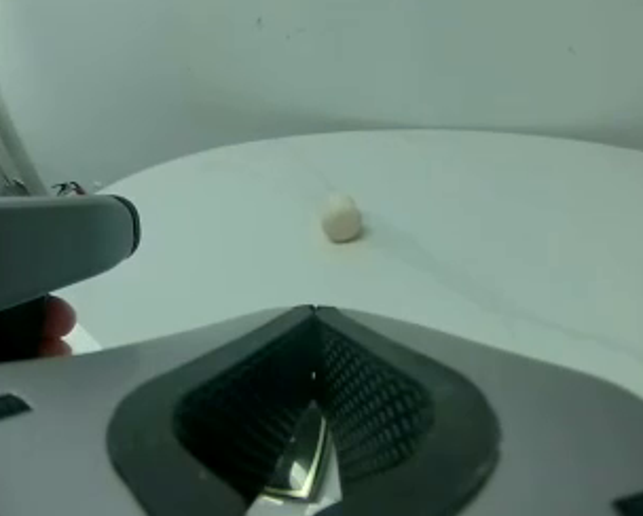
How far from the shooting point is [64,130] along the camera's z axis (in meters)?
1.192

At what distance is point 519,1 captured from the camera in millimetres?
290

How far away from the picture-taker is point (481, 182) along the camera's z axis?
35.8 centimetres

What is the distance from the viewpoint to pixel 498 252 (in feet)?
0.928

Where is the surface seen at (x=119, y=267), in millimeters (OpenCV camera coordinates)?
(-250, 24, 373)

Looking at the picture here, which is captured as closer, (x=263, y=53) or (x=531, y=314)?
(x=531, y=314)

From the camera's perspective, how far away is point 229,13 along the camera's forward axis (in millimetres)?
480

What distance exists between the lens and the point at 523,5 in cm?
29.2

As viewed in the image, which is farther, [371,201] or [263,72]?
[263,72]

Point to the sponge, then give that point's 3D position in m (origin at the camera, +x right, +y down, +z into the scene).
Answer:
(343, 220), at (0.022, -0.036, 0.319)

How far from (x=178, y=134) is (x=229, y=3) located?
1.364 ft

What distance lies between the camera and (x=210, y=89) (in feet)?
2.072

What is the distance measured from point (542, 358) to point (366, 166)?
1.049ft

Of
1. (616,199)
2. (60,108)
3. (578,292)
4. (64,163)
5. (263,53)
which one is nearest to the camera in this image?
(578,292)

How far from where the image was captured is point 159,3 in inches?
20.54

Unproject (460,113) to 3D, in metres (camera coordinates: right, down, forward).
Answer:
(0.221, -0.216, 0.440)

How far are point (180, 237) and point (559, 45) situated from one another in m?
0.574

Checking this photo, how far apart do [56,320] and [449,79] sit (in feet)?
1.691
